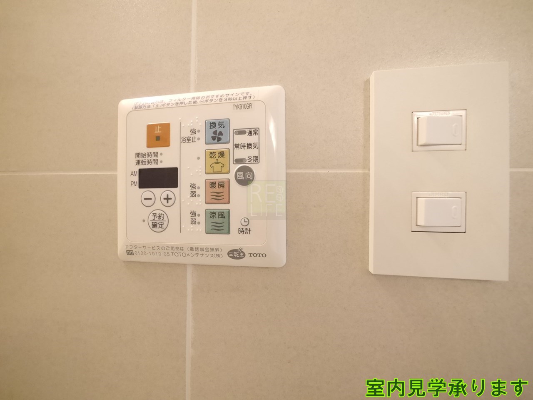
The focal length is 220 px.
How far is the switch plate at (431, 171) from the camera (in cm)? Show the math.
Edges: (443, 66), (443, 278)
Actual size: about 12.3 cm
Size in pixels = 278 - 66 = 212 px
Depth = focal length * actual size / size in pixels = 220 * 12.3 / 212 = 12.8 cm
